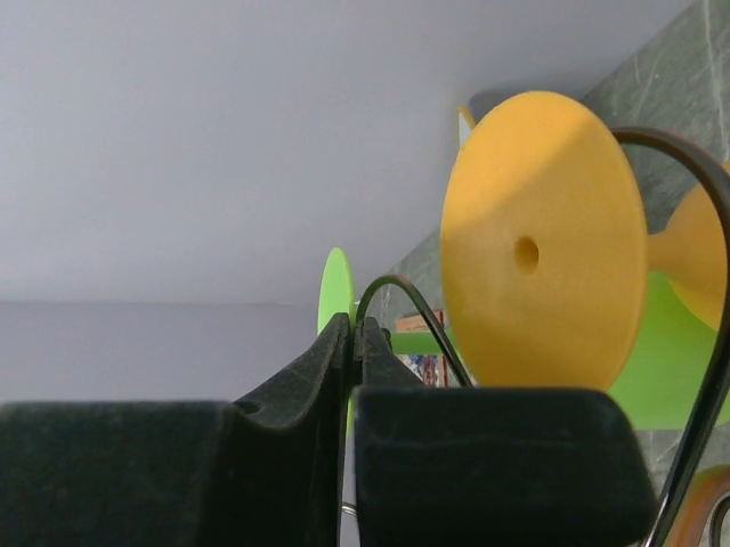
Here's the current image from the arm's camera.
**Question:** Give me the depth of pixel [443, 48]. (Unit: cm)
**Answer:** The depth is 41.5 cm.

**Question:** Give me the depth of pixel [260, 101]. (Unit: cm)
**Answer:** The depth is 44.3 cm.

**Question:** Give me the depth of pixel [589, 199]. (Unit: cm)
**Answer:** The depth is 9.3 cm.

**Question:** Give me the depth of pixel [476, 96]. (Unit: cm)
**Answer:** The depth is 48.0 cm.

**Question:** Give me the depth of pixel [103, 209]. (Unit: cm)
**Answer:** The depth is 56.8 cm.

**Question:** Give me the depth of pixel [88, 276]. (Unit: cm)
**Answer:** The depth is 72.8 cm.

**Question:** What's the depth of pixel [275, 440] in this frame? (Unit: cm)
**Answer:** It's 4.4 cm away.

